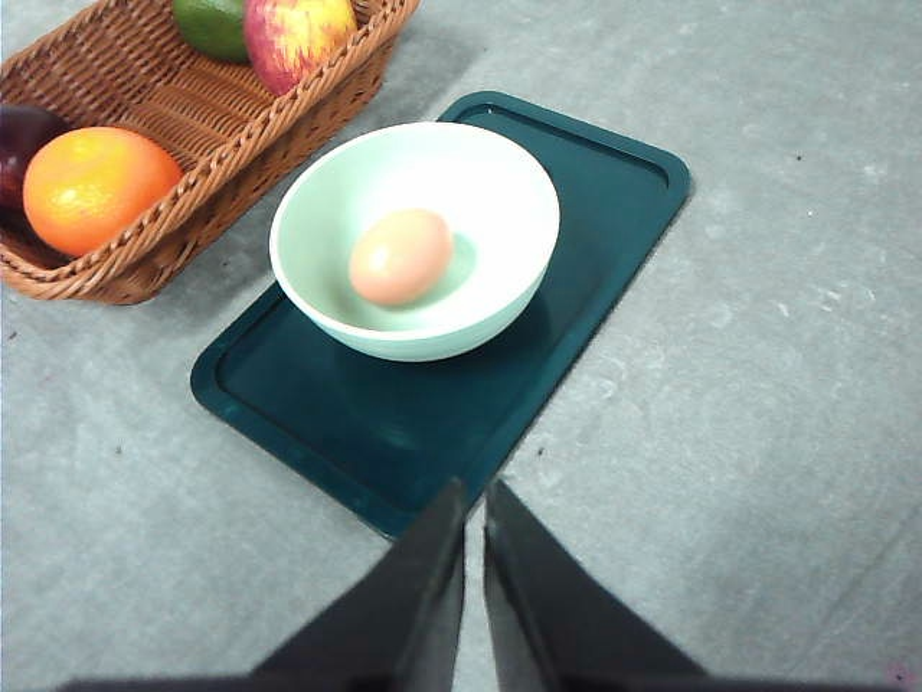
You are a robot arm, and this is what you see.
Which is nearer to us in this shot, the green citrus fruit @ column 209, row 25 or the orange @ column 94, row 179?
The orange.

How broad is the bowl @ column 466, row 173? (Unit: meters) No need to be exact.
Approx. 0.13 meters.

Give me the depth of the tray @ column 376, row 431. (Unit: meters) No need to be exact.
Approx. 0.31 meters.

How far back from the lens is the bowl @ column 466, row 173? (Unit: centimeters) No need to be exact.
Approx. 34 centimeters.

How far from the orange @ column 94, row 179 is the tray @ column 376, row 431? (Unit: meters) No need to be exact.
Approx. 0.19 meters.

